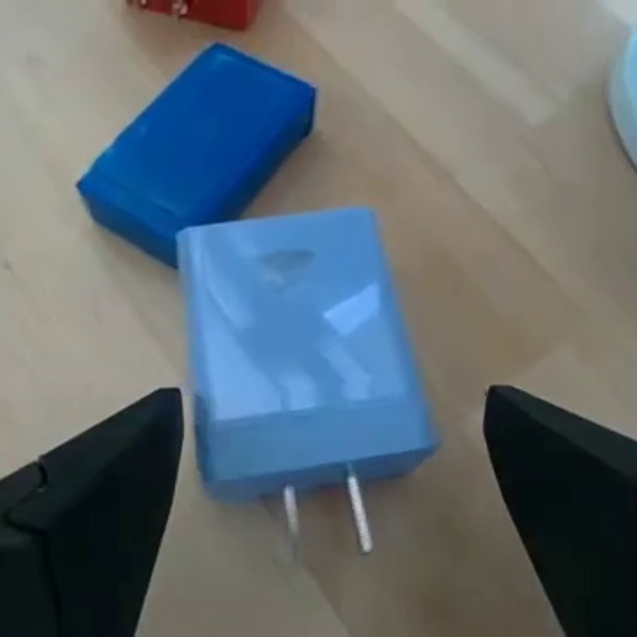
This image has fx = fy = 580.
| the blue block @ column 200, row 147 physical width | 1.5 in. |
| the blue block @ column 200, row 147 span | 2.5 in. |
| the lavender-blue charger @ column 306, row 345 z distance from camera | 4.5 in. |
